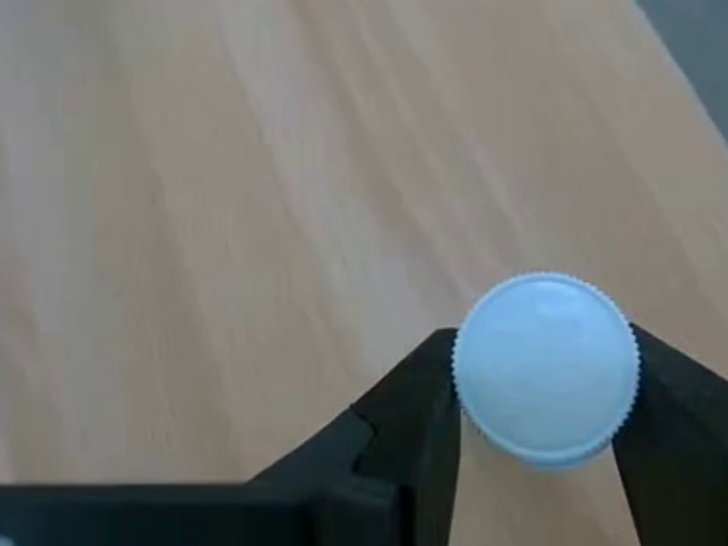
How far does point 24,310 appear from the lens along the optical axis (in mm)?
154

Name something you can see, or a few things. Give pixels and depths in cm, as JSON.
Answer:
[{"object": "white-capped bottle", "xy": [546, 370], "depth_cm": 8.3}]

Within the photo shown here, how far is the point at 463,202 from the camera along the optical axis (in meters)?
0.156

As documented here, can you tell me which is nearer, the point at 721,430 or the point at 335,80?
the point at 721,430

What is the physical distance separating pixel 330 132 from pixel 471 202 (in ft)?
0.134

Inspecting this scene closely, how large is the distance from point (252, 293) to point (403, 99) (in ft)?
0.210

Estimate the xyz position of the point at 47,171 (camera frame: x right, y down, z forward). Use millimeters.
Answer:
(-76, -25, 165)

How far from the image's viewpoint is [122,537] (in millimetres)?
38

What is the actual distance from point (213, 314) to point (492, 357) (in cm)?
8.3

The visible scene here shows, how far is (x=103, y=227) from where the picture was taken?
0.522 ft

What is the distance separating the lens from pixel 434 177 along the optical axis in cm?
15.9

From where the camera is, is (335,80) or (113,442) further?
(335,80)

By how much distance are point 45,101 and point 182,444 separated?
96mm

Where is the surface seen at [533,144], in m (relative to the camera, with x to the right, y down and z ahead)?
(0.045, -0.034, 0.160)

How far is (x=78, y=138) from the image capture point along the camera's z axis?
168mm

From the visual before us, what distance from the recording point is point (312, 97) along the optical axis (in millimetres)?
168

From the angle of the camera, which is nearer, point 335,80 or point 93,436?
point 93,436

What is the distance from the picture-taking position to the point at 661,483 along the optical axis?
0.250 ft
